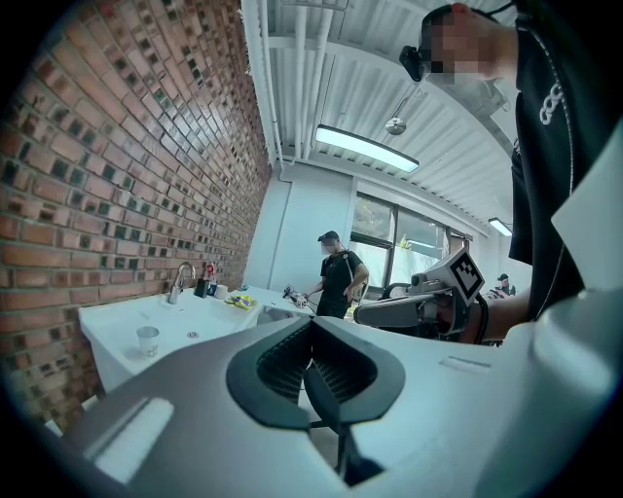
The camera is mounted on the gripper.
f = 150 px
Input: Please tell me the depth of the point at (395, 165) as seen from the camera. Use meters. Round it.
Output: 1.50
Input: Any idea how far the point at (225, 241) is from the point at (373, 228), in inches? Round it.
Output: 93
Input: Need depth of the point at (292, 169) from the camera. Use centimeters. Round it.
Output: 221
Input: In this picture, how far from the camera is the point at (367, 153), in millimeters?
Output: 1437
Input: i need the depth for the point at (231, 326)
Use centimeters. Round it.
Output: 69
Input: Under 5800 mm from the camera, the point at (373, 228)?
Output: Yes
